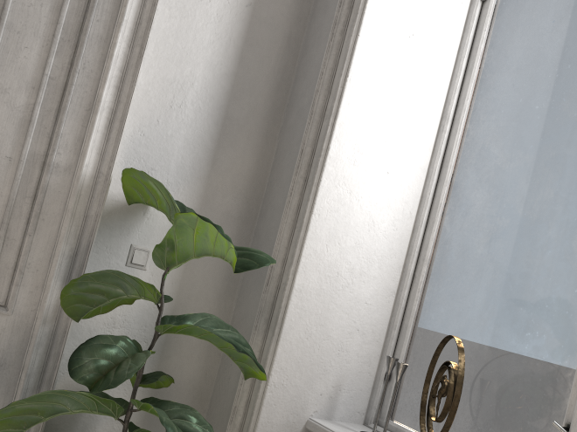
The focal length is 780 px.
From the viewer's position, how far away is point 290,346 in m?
2.69

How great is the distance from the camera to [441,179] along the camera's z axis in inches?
115

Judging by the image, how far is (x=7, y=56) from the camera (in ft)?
8.63

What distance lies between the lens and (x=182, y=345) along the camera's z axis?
2876mm

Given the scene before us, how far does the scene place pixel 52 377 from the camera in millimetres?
2599

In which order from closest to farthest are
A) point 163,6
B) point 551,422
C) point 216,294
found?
point 551,422
point 163,6
point 216,294

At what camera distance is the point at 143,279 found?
109 inches

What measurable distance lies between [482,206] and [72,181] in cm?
142

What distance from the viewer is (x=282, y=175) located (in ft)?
9.57

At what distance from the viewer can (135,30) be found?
2683mm

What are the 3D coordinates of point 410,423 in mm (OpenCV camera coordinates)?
(436, 745, 2753)

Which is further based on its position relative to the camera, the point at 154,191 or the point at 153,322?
the point at 153,322

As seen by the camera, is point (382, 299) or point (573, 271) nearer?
point (573, 271)

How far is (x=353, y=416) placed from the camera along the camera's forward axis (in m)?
2.86

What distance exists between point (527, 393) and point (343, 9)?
1.46m

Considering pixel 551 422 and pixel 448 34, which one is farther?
pixel 448 34

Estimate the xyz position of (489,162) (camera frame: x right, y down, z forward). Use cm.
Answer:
(71, -19, 276)

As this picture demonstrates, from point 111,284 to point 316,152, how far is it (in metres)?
0.85

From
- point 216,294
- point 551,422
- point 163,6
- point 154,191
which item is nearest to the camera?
point 551,422

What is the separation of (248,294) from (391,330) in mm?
551

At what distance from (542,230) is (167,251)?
120cm

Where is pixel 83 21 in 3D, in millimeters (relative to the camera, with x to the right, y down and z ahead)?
(-700, -665, 2669)

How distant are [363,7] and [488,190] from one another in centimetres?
78
